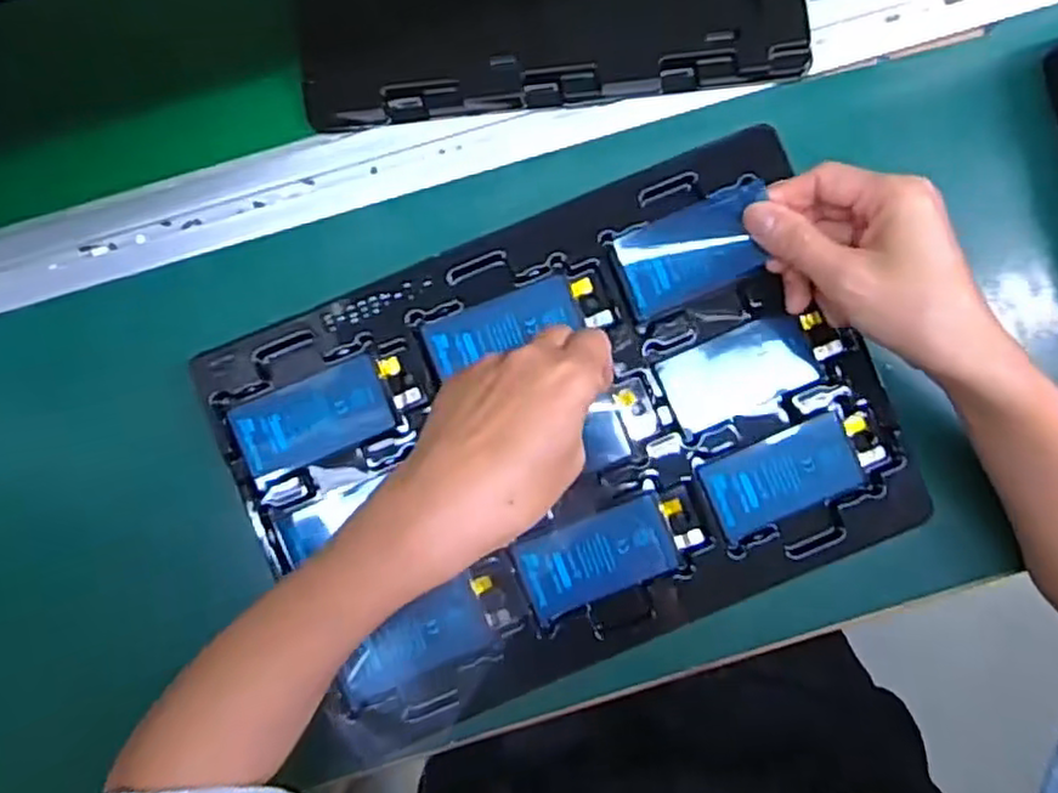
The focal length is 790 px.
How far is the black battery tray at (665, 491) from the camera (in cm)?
41.8
